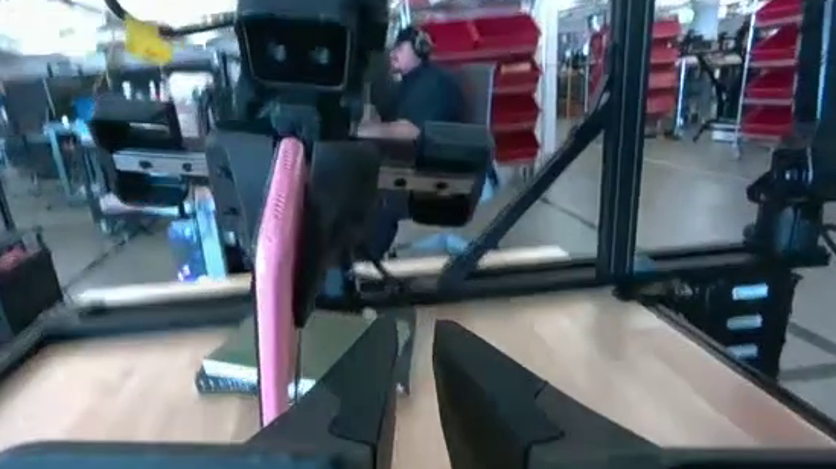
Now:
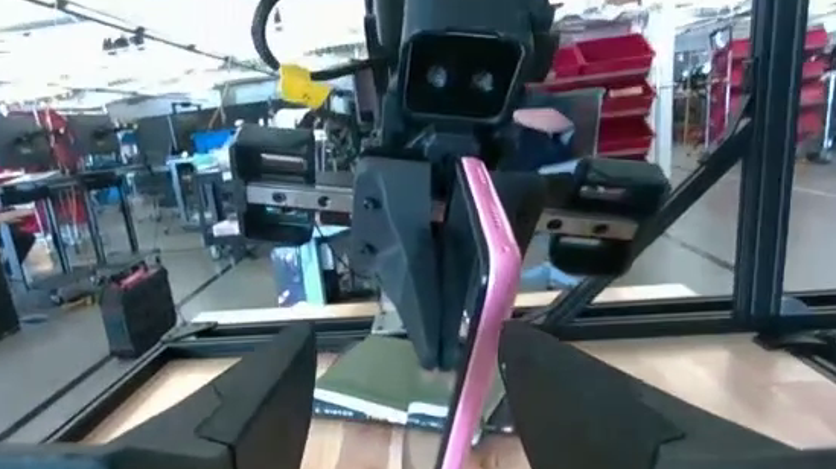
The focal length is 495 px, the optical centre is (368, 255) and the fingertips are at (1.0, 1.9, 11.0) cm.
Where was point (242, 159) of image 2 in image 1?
[105, 128]
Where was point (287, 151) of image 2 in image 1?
[150, 120]
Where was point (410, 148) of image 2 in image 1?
[260, 117]
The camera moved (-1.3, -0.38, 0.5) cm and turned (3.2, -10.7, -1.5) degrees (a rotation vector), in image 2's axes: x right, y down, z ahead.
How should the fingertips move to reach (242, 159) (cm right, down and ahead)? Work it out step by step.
Same point in image 1: (105, 128)
Lens distortion: small, but there's too little parallax to triangulate reliably
Estimated depth: about 20.9 cm
Right of the camera = (x - centre x) * depth / focal length = (242 - 368) * 20.9 / 495 = -5.3 cm
Down from the camera = (y - centre y) * depth / focal length = (159 - 255) * 20.9 / 495 = -4.1 cm
Offset = (right, down, depth) - fingertips = (-5.3, -4.1, 20.9) - (1.0, 1.9, 11.0) = (-6.3, -6.0, 9.9) cm
Would closing now pinch that exact spot? no
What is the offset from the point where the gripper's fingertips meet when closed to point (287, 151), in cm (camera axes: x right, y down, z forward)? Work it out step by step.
Same point in image 1: (150, 120)
Lens distortion: small
Without the rotation = (150, 120) rotated by (-3.2, 10.7, 1.5) degrees = (258, 152)
Parallax in x = 258 - 287 = -29 px
Pixels from centre = 258 - 368 = -110 px
Depth = (focal length * move right - pixels from centre * move ahead) / parallax = (495 * (-1.3) - (-110) * 0.5) / (-29) = (-643.5 - (-55)) / (-29) = -588.5 / (-29) = 20.3 cm
Right of the camera = (x - centre x) * depth / focal length = (287 - 368) * 20.3 / 495 = -3.3 cm
Down from the camera = (y - centre y) * depth / focal length = (151 - 255) * 20.3 / 495 = -4.3 cm
Offset = (right, down, depth) - fingertips = (-3.3, -4.3, 20.3) - (1.0, 1.9, 11.0) = (-4.3, -6.2, 9.3) cm
Would closing now pinch that exact spot? no
